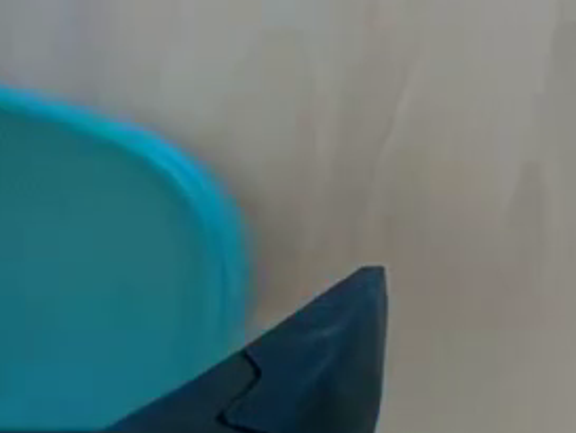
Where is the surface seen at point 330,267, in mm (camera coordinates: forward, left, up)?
(181, -12, -13)

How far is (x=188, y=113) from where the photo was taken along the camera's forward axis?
0.587 ft

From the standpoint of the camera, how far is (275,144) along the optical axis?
0.588ft

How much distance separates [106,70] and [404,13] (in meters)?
0.08

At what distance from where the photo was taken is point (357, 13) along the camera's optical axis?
17.7 cm

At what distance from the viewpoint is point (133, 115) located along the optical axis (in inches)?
7.05

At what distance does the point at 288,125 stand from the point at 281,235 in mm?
28

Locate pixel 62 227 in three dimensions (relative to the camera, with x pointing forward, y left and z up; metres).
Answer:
(0.181, 0.053, -0.002)

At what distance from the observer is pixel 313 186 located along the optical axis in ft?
0.59

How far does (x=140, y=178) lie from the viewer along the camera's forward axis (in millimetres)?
179

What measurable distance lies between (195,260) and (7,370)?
0.166 ft

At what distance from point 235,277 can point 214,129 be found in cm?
3.8

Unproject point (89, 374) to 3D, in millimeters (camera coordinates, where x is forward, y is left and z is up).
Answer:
(184, 47, -38)

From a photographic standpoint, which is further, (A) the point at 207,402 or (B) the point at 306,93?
(B) the point at 306,93

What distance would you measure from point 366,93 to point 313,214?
0.03 meters

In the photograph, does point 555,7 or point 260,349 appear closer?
point 260,349

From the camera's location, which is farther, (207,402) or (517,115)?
(517,115)

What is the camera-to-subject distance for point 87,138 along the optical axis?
177 mm

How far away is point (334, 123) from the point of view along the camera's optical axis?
179 mm

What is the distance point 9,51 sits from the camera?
0.18 m
